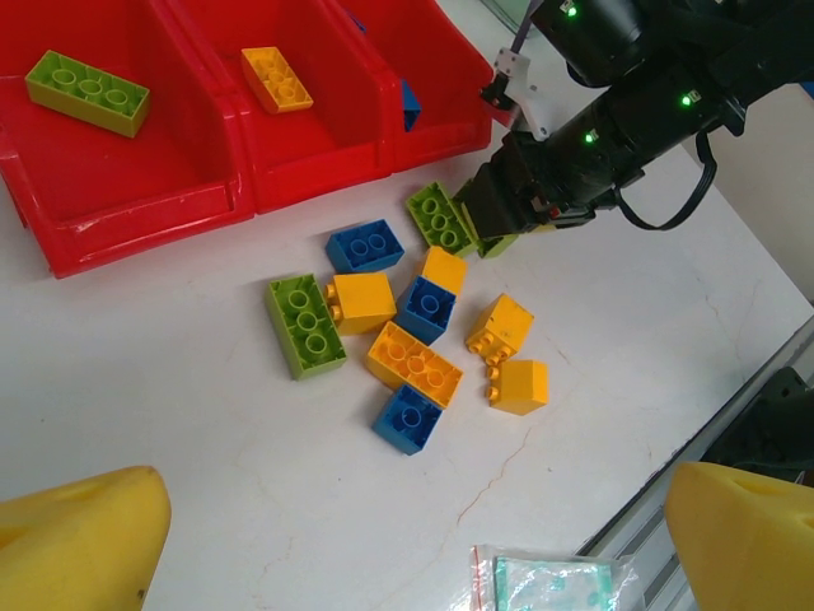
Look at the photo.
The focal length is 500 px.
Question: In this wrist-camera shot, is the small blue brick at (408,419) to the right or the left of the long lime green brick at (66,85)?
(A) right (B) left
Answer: A

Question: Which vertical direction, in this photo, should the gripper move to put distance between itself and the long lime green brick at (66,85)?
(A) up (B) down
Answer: B

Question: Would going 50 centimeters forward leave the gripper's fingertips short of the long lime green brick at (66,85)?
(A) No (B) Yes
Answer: A

